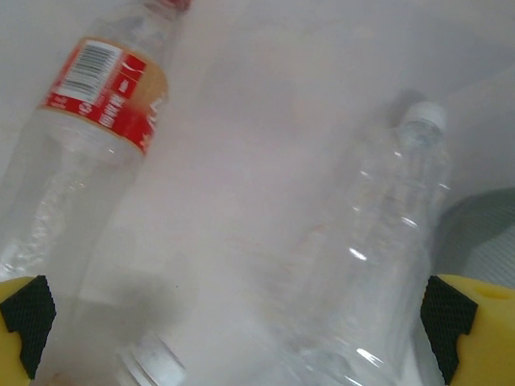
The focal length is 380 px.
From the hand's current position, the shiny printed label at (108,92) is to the left.
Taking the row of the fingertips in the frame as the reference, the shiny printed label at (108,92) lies above it.
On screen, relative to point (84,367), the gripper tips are higher.
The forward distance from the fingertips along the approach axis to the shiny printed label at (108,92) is 10.9 centimetres.
